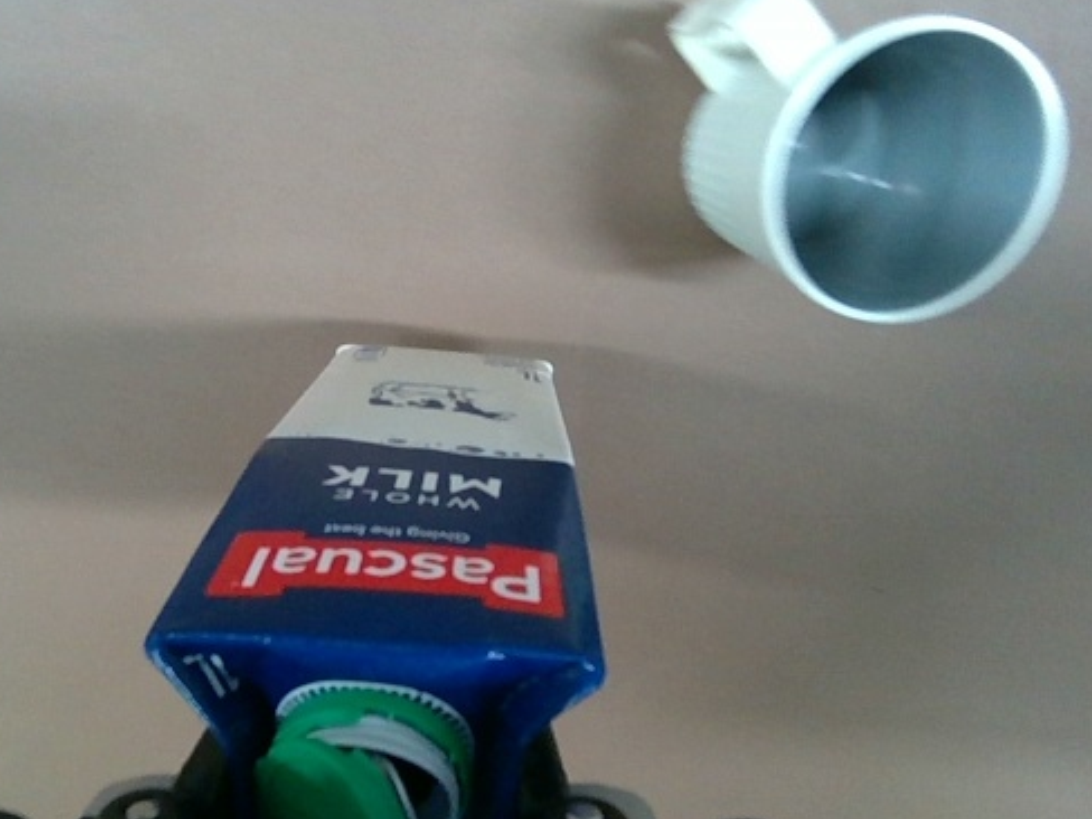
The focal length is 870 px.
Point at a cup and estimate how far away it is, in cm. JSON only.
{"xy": [887, 164], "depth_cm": 31.5}
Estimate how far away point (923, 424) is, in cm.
36.8
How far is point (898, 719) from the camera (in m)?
0.431
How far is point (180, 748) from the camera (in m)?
0.439
